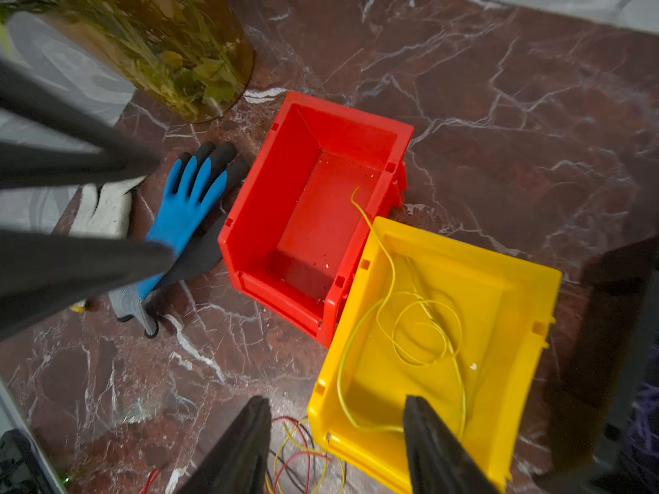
With the blue glove and the yellow bin at (499,290) compared, the object at the smaller distance from the fingertips is the yellow bin.
Carrying the red bin at (293,234) to the blue glove means a horizontal move to the left in the frame.
